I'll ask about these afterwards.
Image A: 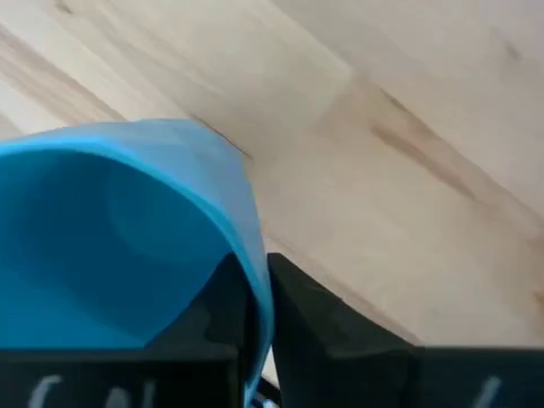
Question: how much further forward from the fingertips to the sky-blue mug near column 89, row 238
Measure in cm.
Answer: 3.8

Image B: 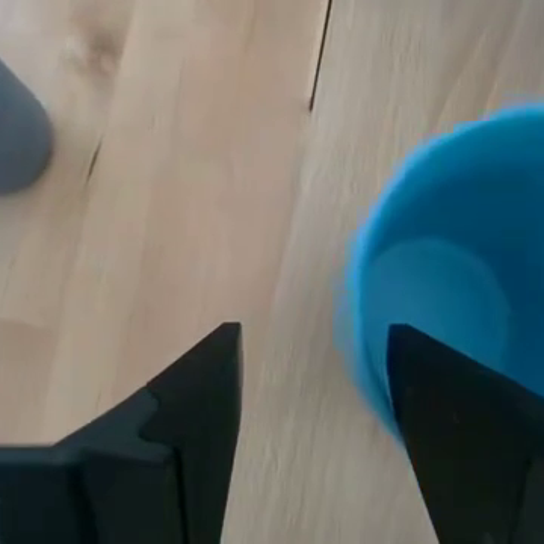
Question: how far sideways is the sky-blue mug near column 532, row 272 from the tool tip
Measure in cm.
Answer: right: 8.4

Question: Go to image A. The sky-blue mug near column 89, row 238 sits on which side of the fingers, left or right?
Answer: left

